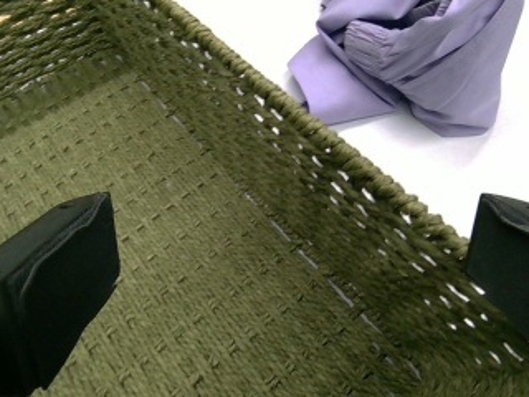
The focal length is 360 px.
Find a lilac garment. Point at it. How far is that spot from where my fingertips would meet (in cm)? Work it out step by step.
Where the fingertips would meet: at (296, 205), depth: about 11.2 cm
Lilac garment: at (417, 50), depth: about 21.1 cm
Ahead = object depth - fingertip depth = 21.1 - 11.2 = 9.9 cm
Right of the fingertips: about 8.0 cm
Down from the fingertips: about -9.0 cm
Total distance = sqrt(ahead^2 + right^2 + down^2) = sqrt(9.9^2 + 8.0^2 + (-9.0)^2) = 15.6 cm
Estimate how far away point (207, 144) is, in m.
0.272
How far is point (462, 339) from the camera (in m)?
0.141
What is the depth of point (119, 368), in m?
0.201
